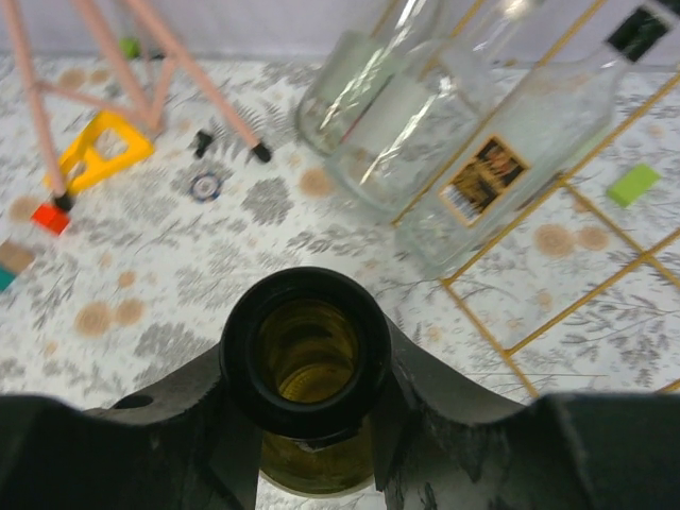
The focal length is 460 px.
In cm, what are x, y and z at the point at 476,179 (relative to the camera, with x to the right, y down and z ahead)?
(11.5, -6.4, 39.4)

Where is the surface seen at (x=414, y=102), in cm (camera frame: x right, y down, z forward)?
(6.4, -13.1, 40.0)

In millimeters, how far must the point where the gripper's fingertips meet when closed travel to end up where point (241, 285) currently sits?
351

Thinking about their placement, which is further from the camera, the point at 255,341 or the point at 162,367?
the point at 162,367

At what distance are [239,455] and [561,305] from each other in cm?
43.9

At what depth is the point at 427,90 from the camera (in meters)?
0.394

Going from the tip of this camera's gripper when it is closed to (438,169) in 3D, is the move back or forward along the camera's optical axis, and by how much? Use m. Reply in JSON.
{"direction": "forward", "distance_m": 0.280}

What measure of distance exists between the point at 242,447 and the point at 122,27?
2.216ft

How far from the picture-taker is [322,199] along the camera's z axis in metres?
0.522

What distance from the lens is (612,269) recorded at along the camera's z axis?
474mm

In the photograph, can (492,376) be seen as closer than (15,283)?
Yes

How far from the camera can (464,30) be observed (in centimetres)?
41.5

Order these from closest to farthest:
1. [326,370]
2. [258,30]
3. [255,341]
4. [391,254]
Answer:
[255,341] → [326,370] → [391,254] → [258,30]

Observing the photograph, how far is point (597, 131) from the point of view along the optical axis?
0.357m

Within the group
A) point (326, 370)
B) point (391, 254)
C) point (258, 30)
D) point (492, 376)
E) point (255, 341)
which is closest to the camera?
point (255, 341)

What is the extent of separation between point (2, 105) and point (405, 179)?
56.4 cm

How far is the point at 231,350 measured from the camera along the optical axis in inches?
3.86

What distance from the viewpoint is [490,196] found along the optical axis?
15.30 inches

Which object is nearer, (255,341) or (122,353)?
(255,341)

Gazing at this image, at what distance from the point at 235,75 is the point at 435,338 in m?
0.419

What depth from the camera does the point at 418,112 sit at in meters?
0.404

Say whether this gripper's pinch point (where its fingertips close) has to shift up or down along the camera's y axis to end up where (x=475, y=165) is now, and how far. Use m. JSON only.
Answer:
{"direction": "up", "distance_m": 0.096}

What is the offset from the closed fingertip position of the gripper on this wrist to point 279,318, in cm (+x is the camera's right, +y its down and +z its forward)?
(-0.7, -0.4, -3.4)

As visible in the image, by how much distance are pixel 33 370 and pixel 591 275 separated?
22.93 inches

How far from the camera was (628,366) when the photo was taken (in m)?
0.437

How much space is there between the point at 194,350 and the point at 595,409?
0.468 m

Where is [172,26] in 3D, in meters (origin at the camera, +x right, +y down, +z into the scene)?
(-0.224, -0.306, 0.603)
